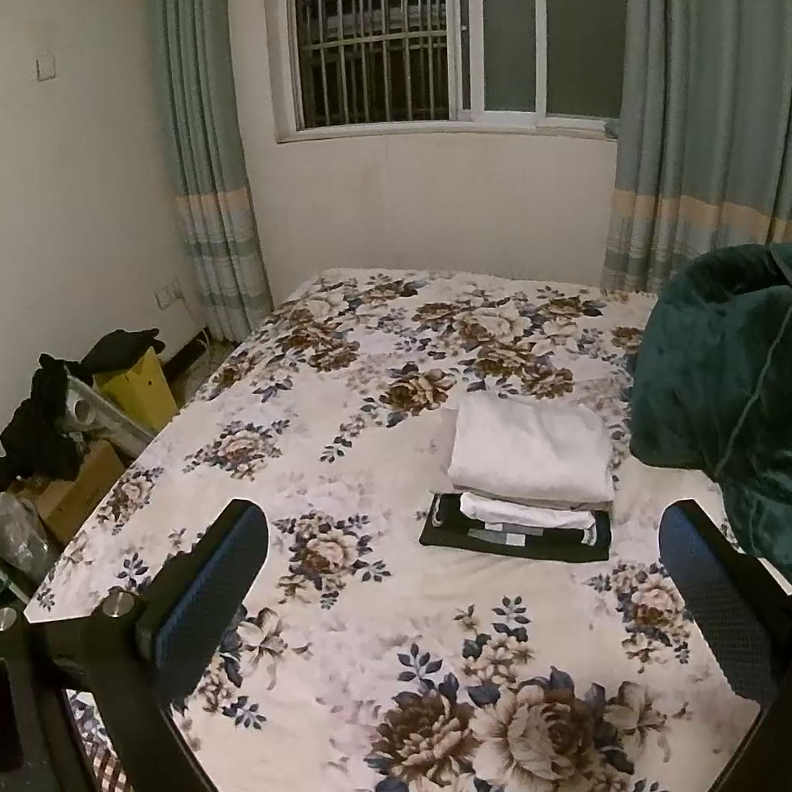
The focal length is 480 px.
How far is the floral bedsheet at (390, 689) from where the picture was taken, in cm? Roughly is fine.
Around 56 centimetres.
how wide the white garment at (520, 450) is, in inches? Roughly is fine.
Probably around 6 inches.
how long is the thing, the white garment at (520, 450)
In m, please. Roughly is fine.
It comes to about 0.23 metres.
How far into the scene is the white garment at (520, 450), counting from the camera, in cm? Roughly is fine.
I'd say 67 centimetres.
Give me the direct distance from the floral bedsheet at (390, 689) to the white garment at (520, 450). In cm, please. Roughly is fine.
Around 39 centimetres, point to point.
